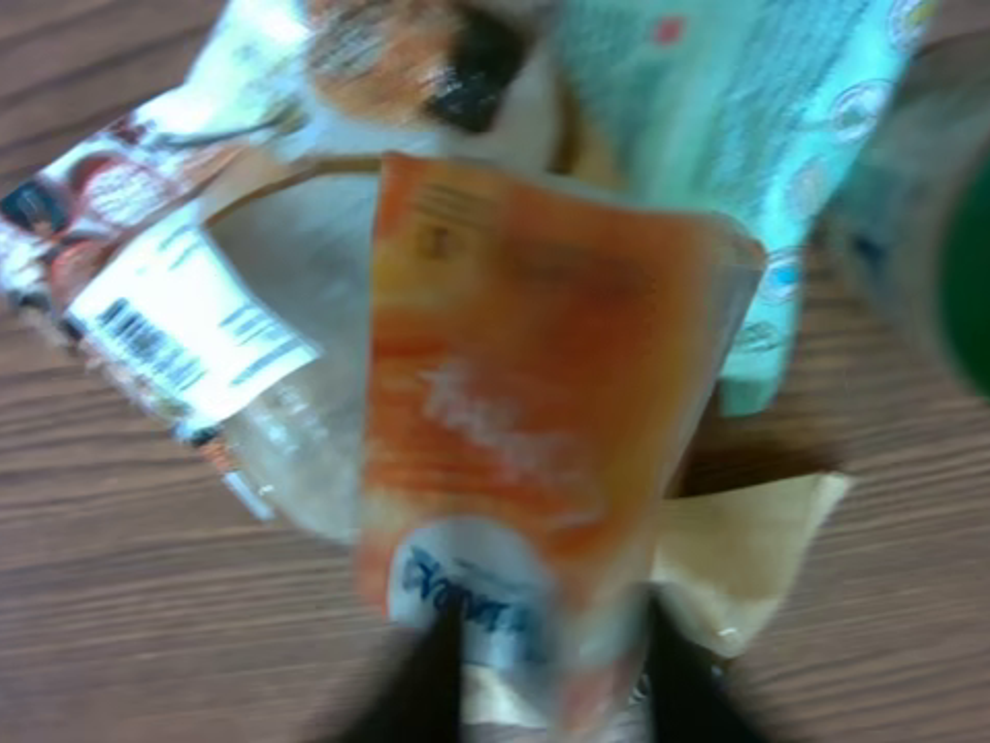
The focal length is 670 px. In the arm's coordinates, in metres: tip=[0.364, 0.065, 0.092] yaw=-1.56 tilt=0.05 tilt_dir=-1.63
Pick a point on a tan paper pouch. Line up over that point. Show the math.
Tan paper pouch: at (757, 547)
Spot straight below the gripper: (572, 614)
Gap right in the picture ≈ 0.062 m
Gap up in the picture ≈ -0.069 m (as if seen from straight overhead; perspective puts the point's pixel above the landing spot)
Picture right, in the arm's axes = (cos(yaw), sin(yaw)) = (cos(-1.56), sin(-1.56)) = (0.011, -1.000)
Picture up, in the arm's axes = (-sin(yaw), cos(yaw)) = (1.000, 0.011)
Move = gap right × picture right + gap up × picture up = 0.062 × (0.011, -1.000) + (-0.069) × (1.000, 0.011) = (-0.068, -0.063) m
Goal = tip + move = (0.364, 0.065) + (-0.068, -0.063) = (0.296, 0.002) m
Length of the move = √((-0.068)² + (-0.063)²) = 0.093 m
Lined up before moving (within 0.02 m)? 0.093 ≥ 0.02, so no
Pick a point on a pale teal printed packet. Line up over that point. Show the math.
Pale teal printed packet: at (797, 143)
Spot straight below the gripper: (572, 614)
Gap right in the picture ≈ 0.046 m
Gap up in the picture ≈ 0.057 m
Picture right, in the arm's axes = (cos(yaw), sin(yaw)) = (cos(-1.56), sin(-1.56)) = (0.011, -1.000)
Picture up, in the arm's axes = (-sin(yaw), cos(yaw)) = (1.000, 0.011)
Move = gap right × picture right + gap up × picture up = 0.046 × (0.011, -1.000) + 0.057 × (1.000, 0.011) = (0.058, -0.045) m
Goal = tip + move = (0.364, 0.065) + (0.058, -0.045) = (0.422, 0.020) m
Length of the move = √(0.058² + (-0.045)²) = 0.073 m
Lined up before moving (within 0.02 m)? 0.073 ≥ 0.02, so no
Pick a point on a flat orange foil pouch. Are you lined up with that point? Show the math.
Flat orange foil pouch: at (537, 393)
Spot straight below the gripper: (572, 614)
Gap right in the picture ≈ -0.005 m
Gap up in the picture ≈ 0.033 m
Picture right, in the arm's axes = (cos(yaw), sin(yaw)) = (cos(-1.56), sin(-1.56)) = (0.011, -1.000)
Picture up, in the arm's axes = (-sin(yaw), cos(yaw)) = (1.000, 0.011)
Move = gap right × picture right + gap up × picture up = -0.005 × (0.011, -1.000) + 0.033 × (1.000, 0.011) = (0.033, 0.005) m
Goal = tip + move = (0.364, 0.065) + (0.033, 0.005) = (0.397, 0.070) m
Length of the move = √(0.033² + 0.005²) = 0.033 m
Lined up (within 0.02 m)? 0.033 ≥ 0.02, so no
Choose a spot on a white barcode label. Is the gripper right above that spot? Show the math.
White barcode label: at (166, 329)
Spot straight below the gripper: (572, 614)
Gap right in the picture ≈ -0.089 m
Gap up in the picture ≈ 0.017 m
Picture right, in the arm's axes = (cos(yaw), sin(yaw)) = (cos(-1.56), sin(-1.56)) = (0.011, -1.000)
Picture up, in the arm's axes = (-sin(yaw), cos(yaw)) = (1.000, 0.011)
Move = gap right × picture right + gap up × picture up = -0.089 × (0.011, -1.000) + 0.017 × (1.000, 0.011) = (0.016, 0.089) m
Goal = tip + move = (0.364, 0.065) + (0.016, 0.089) = (0.380, 0.154) m
Length of the move = √(0.016² + 0.089²) = 0.090 m
Lined up (within 0.02 m)? 0.090 ≥ 0.02, so no
